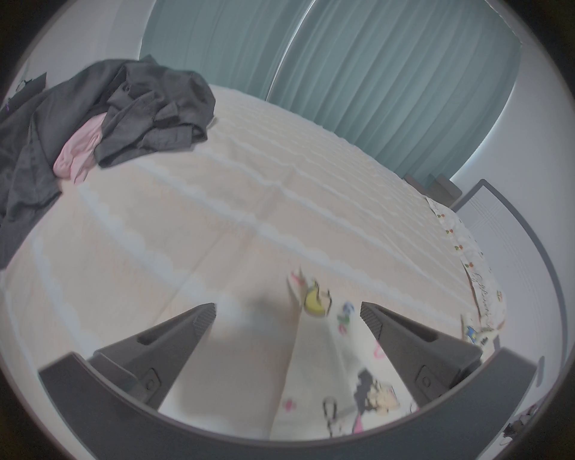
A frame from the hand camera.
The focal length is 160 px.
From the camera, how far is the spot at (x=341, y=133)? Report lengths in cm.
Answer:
100.1 centimetres
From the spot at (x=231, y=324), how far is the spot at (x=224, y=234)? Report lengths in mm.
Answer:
71 millimetres
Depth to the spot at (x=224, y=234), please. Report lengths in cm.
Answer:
12.6 centimetres
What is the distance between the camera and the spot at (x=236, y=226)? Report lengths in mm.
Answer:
135 millimetres
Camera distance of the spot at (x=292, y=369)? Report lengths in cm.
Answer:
8.0 centimetres
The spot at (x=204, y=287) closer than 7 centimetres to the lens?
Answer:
No
